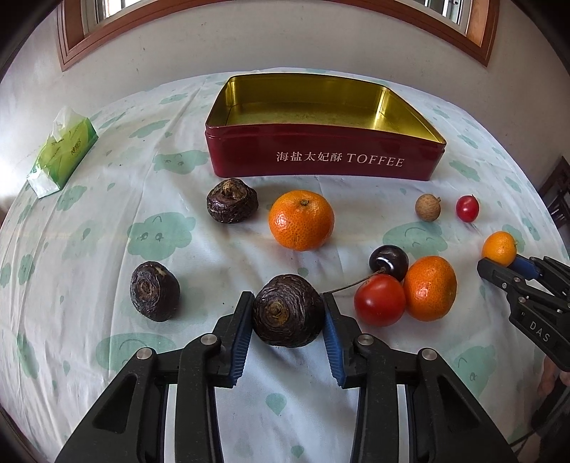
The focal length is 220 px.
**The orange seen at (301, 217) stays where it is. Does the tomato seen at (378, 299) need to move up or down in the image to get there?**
up

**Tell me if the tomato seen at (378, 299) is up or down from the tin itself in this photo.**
down

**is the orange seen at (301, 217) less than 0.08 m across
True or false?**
True

